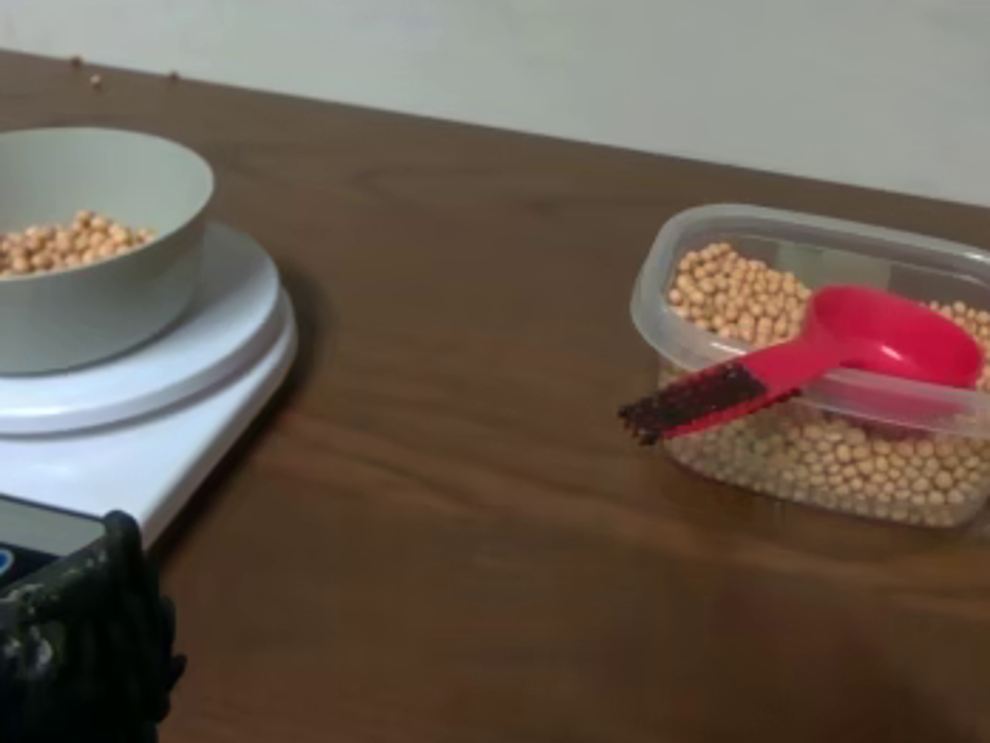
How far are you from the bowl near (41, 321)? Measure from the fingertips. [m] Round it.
Approximately 0.27 m.
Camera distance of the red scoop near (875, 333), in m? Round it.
Approximately 0.34 m.
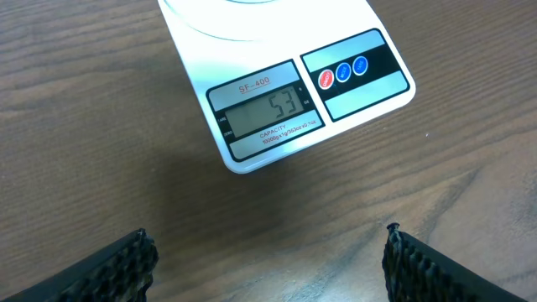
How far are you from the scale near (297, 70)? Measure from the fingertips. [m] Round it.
Approximately 0.14 m.
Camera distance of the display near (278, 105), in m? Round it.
Approximately 0.19 m.
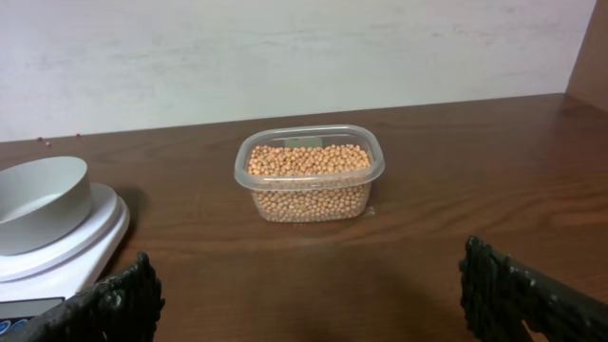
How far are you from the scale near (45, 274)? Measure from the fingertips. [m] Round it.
Approximately 0.31 m.
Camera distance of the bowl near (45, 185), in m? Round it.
Approximately 0.35 m.
